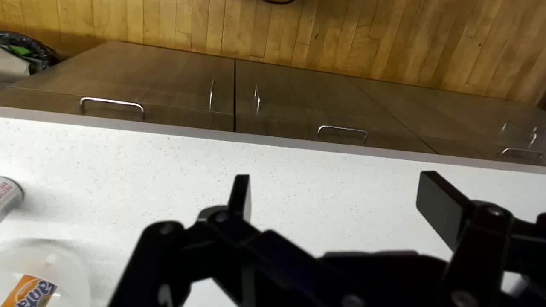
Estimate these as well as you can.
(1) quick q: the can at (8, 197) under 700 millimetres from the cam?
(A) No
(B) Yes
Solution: B
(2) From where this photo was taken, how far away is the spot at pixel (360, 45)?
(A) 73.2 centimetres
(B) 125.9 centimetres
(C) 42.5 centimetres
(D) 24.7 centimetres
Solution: B
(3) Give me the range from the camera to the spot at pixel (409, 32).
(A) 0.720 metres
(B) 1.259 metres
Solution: B
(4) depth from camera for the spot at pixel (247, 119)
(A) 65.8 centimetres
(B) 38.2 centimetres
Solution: A
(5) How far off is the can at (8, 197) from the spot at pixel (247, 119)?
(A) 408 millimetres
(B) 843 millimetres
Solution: A
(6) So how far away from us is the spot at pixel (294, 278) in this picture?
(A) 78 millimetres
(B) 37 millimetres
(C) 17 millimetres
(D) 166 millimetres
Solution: A
